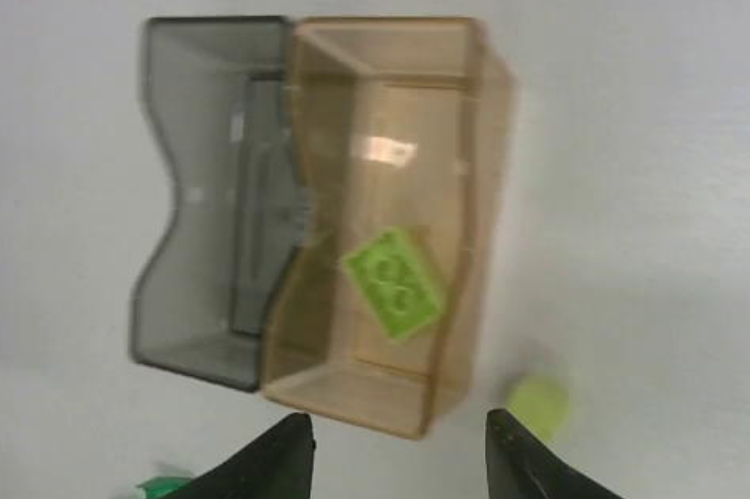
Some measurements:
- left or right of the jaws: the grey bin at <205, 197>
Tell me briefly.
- From what I can see, left.
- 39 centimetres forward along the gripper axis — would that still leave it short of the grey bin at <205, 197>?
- nope
